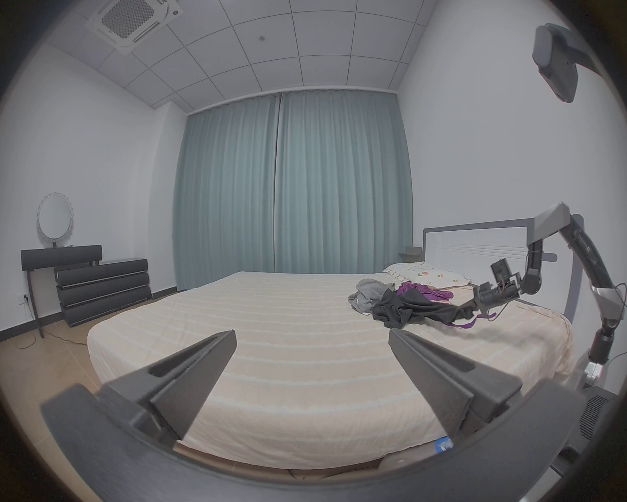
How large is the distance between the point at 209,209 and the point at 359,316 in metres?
2.242

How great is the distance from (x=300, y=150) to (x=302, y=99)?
2.818 ft

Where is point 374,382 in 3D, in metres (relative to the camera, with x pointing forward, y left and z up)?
(0.325, -0.147, -0.311)

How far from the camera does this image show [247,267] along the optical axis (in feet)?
6.686

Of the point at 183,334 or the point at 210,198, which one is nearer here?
the point at 183,334

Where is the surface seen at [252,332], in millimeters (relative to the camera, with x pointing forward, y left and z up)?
(561, 218, -296)

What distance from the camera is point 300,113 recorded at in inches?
74.11

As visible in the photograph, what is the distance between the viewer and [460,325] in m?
0.489

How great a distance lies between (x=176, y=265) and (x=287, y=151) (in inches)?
89.63

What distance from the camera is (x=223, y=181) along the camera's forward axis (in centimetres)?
199.6

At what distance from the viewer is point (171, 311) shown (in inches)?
24.84

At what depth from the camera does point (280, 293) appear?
1.024 meters

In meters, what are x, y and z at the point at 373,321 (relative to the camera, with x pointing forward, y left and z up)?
(0.637, -0.248, -0.288)

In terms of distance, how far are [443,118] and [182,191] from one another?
328.8cm

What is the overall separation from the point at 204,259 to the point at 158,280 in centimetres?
79.6

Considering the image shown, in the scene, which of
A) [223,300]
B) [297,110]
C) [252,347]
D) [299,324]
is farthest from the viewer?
[297,110]

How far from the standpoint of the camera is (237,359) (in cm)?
40.2

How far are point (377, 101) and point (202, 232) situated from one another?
119.93 inches

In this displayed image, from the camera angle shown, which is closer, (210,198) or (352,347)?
(352,347)

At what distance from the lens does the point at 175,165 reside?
6.530 feet

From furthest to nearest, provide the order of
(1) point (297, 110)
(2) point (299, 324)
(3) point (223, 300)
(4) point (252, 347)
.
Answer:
(1) point (297, 110)
(3) point (223, 300)
(2) point (299, 324)
(4) point (252, 347)

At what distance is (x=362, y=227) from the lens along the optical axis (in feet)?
6.343

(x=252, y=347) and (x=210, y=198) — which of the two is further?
(x=210, y=198)
